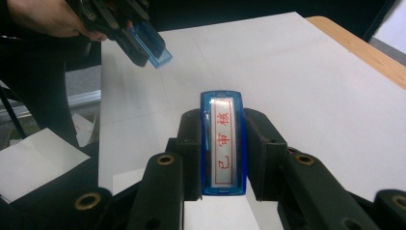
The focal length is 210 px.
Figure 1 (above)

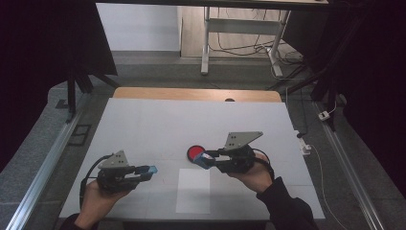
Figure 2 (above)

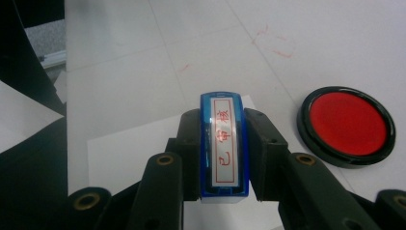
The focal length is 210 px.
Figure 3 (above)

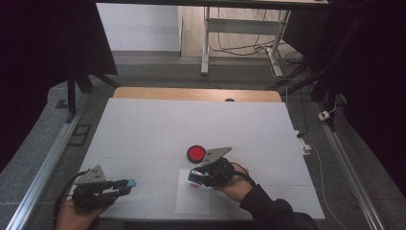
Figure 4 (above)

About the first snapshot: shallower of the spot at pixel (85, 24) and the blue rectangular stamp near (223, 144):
the blue rectangular stamp near (223, 144)
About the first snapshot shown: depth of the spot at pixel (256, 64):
16 inches
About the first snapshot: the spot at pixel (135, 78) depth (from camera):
15 inches
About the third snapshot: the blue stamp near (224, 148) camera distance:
3 inches
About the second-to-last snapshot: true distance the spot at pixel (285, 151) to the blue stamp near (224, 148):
1 inch
